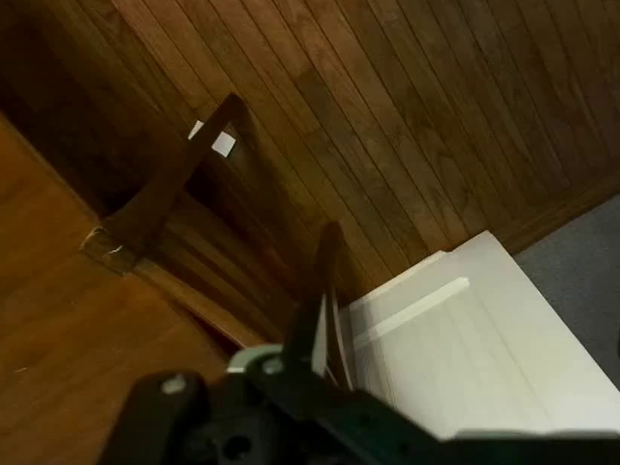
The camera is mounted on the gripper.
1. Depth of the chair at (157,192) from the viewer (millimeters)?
Roughly 646 mm
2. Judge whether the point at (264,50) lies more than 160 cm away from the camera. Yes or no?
No
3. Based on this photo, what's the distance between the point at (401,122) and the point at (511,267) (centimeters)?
Roughly 42.1 cm
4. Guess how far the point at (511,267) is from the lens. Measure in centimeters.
Roughly 117.9 cm
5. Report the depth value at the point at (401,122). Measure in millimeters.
Roughly 1290 mm
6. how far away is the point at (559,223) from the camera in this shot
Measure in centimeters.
Roughly 138.5 cm
